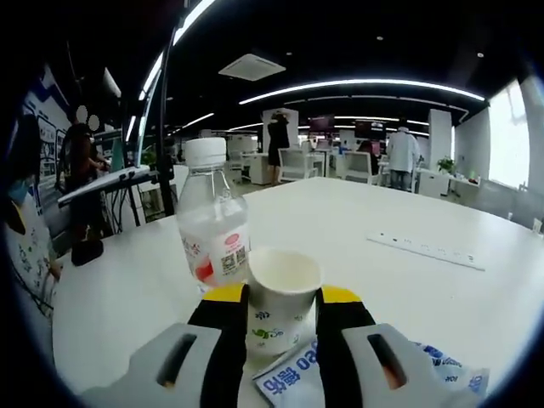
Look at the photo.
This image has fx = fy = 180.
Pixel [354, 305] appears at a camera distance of 3 in.
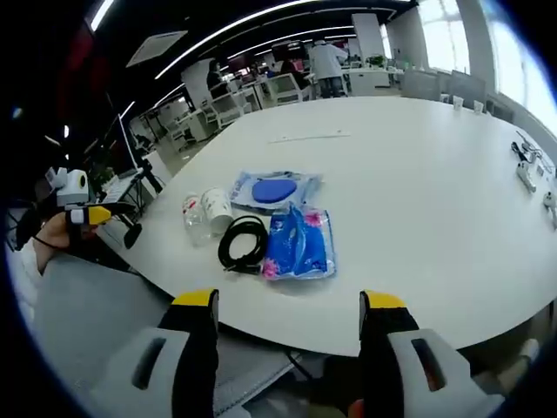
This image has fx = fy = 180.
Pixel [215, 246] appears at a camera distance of 14 in.
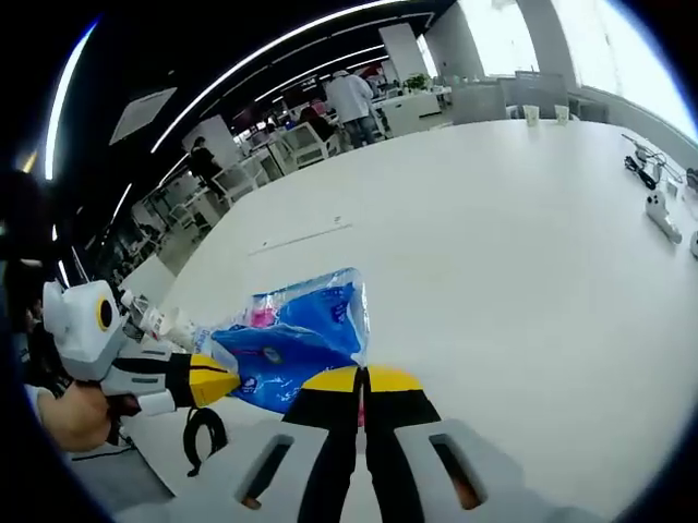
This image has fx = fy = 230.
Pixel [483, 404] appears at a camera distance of 6 in.
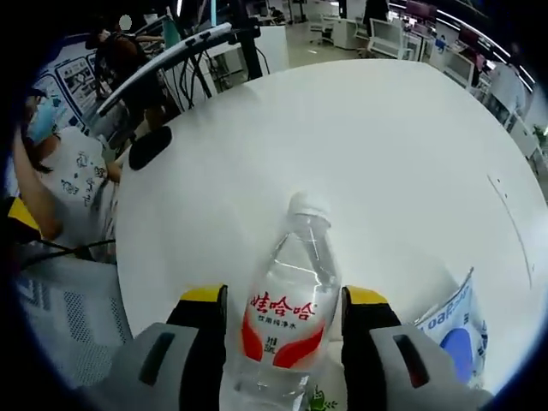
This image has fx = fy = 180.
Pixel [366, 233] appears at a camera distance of 6 in.
